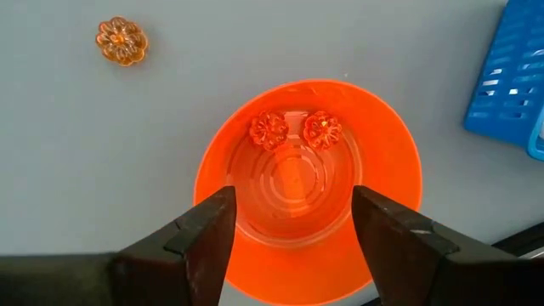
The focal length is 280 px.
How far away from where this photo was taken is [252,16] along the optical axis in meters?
0.156

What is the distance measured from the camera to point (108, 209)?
0.165 m

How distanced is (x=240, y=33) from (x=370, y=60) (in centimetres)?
8.1

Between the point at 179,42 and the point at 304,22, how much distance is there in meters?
0.073

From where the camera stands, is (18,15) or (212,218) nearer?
(212,218)

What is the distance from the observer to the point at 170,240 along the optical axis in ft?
0.205

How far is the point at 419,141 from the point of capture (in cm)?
18.9

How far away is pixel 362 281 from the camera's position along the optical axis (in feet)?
0.495

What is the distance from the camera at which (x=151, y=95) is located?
15.6cm

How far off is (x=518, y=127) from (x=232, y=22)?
6.60 inches

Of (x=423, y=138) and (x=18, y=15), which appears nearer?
(x=18, y=15)

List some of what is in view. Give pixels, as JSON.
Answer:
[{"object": "orange bowl", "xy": [212, 170]}]

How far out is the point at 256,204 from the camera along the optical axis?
0.576 ft

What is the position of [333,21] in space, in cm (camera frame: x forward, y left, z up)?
(16.4, -3.9, 7.8)

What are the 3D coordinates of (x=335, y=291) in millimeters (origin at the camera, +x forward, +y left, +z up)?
(152, -37, -77)

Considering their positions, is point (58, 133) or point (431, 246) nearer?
point (431, 246)

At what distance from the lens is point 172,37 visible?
152 millimetres

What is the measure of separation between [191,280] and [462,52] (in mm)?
212
